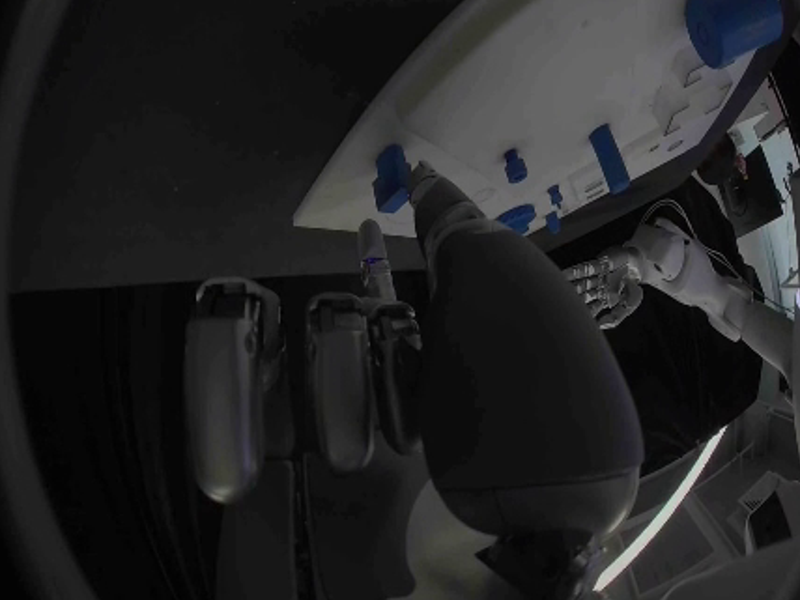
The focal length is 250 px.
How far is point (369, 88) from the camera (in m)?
0.103
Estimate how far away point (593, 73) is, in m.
0.098
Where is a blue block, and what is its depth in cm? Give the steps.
Pixel: (604, 142)
Edge pixels: (598, 128), (622, 189)
Size in pixels = sqrt((622 - 598)^2 + (189 - 128)^2) = 66 px
True size ≈ 3.8 cm
Depth = focal length * true size / size in pixels = 250 * 3.8 / 66 = 14.4 cm
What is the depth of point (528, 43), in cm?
7.8
